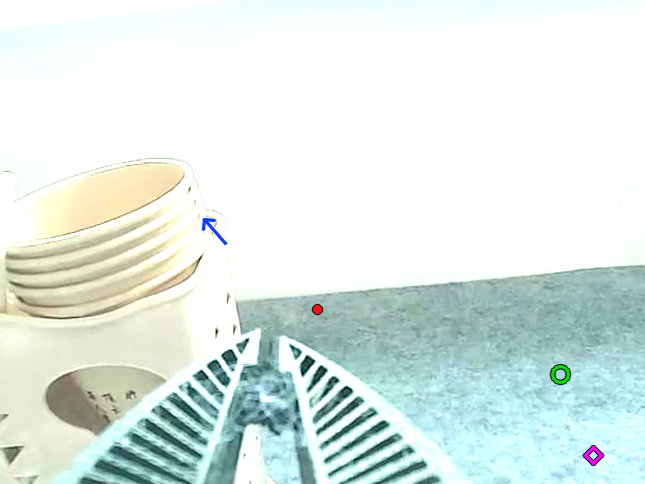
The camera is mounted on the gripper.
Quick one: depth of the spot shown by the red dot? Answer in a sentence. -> That's 470 mm.
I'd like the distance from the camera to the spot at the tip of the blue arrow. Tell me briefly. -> Roughly 209 mm from the viewpoint.
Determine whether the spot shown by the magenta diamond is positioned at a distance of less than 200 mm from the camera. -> No.
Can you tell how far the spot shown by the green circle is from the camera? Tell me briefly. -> 364 mm.
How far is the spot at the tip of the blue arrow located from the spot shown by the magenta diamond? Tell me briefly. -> Best guess: 240 mm.
